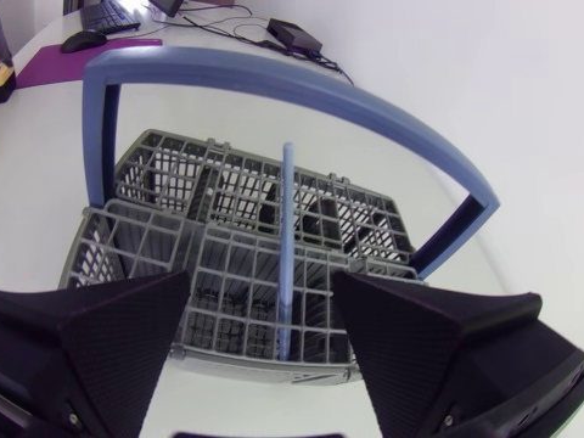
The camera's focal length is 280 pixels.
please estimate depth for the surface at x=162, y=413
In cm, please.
Approximately 16.4 centimeters.
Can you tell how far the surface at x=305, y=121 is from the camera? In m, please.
The camera is 0.515 meters from the surface at x=305, y=121.
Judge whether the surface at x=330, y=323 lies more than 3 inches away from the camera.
Yes.
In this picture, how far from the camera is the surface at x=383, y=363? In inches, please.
It's 2.8 inches away.
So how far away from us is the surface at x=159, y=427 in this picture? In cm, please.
The surface at x=159, y=427 sits about 15.5 centimeters away.
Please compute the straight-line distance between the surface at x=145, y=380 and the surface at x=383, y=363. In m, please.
Somewhere around 0.072 meters.
